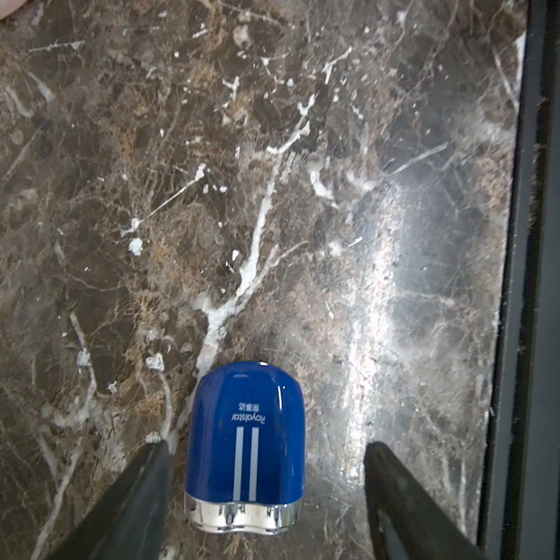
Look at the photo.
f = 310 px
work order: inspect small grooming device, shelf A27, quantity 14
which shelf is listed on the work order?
the work order lists shelf A27.
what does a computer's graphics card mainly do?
renders images for the display
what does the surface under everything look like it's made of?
polished marble or similar stone
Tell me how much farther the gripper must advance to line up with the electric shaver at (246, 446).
0.032 metres
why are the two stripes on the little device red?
they aren't red, they're whitish silver
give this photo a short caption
gripper reaching toward a small royalstar device
